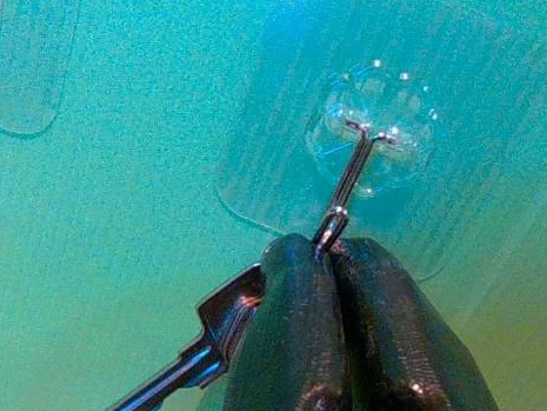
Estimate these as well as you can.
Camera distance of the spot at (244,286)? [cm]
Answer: 10.4 centimeters
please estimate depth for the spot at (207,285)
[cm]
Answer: 12.3 centimeters
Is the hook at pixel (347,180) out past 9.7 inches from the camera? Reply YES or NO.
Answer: NO
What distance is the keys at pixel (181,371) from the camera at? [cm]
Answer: 11.1 centimeters
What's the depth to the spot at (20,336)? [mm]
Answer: 138 millimeters
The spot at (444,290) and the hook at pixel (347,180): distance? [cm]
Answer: 3.6 centimeters
